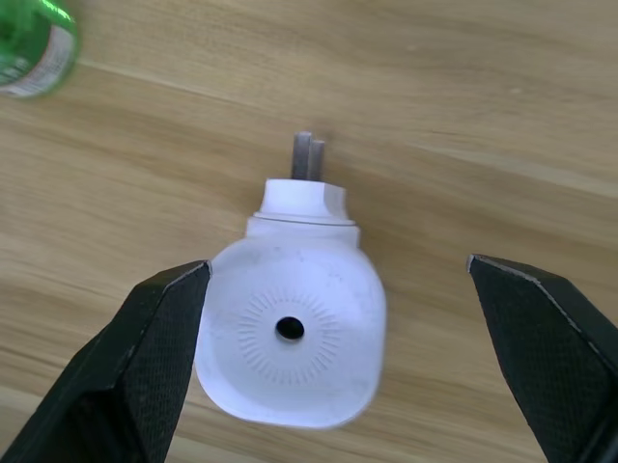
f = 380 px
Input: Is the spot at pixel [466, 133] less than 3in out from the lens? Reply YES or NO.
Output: NO
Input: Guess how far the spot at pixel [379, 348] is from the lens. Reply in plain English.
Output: Its depth is about 3.8in.
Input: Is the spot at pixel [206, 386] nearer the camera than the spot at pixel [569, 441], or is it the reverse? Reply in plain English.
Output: The closer one is the spot at pixel [569, 441].
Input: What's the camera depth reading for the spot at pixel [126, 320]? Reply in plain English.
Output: I'd say 2.6in.
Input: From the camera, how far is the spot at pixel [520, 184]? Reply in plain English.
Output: Approximately 5.2in.
